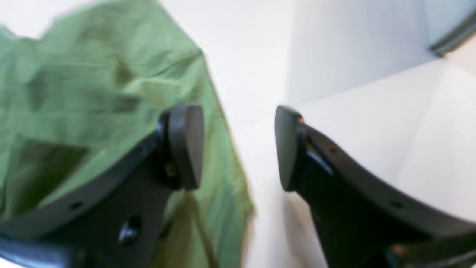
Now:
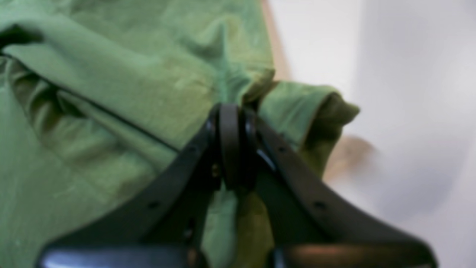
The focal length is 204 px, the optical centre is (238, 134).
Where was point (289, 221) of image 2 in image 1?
on the gripper
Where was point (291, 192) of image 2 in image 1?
on the gripper
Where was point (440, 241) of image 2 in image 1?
out of view
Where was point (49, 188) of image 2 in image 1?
out of view
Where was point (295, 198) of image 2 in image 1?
on the gripper
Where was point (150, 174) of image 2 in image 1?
out of view
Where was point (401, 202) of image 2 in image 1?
out of view
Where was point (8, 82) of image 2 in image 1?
out of view
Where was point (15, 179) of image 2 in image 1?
out of view
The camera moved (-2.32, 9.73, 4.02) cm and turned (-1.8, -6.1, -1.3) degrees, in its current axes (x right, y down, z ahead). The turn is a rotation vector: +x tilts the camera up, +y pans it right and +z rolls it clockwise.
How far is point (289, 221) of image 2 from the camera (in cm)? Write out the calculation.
In image 1: it moves with the camera, so can't triangulate
Estimated depth ≈ 6.8 cm
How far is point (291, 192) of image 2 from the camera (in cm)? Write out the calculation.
In image 1: it moves with the camera, so can't triangulate
Estimated depth ≈ 6.3 cm
